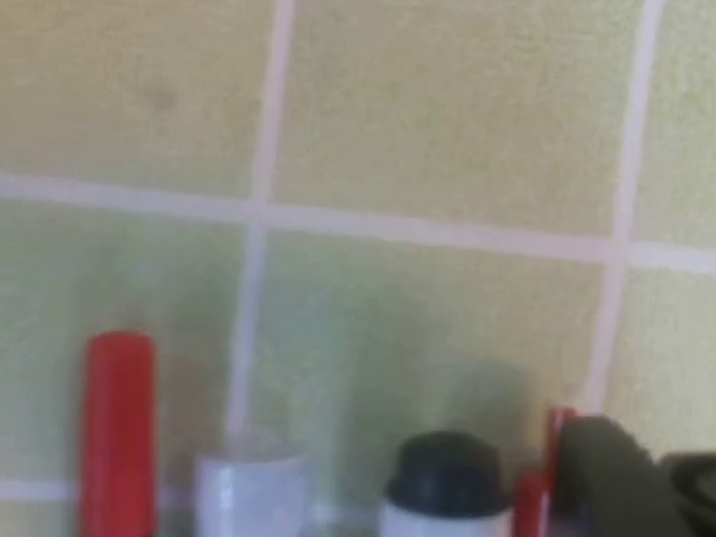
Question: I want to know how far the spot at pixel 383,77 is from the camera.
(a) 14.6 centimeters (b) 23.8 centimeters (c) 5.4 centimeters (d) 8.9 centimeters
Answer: a

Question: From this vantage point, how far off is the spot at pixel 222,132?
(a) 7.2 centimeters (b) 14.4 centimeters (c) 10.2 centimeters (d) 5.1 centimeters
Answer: b

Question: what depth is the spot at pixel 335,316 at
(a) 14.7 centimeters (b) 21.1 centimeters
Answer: a

